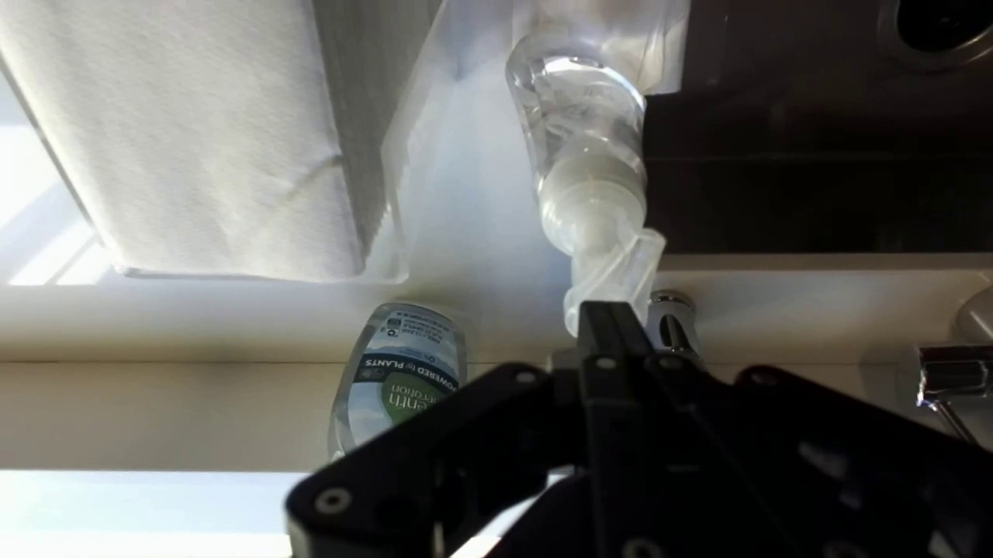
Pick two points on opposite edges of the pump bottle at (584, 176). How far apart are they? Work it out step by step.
Physical size ≈ 4.4 cm
Opposite edges: (535, 188), (643, 162)
Size in the image = √((643 - 535)² + (188 - 162)²) = 111 px
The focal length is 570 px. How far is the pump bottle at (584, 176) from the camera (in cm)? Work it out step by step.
Depth = focal length · physical size / size in the image = 570 · 4.4 / 111 = 22.6 cm
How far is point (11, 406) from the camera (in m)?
0.452
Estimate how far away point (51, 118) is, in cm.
14.9
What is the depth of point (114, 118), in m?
0.147
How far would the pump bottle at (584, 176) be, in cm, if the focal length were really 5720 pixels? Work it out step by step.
Depth = focal length · physical size / size in the image = 5720 · 4.4 / 111 = 226.7 cm
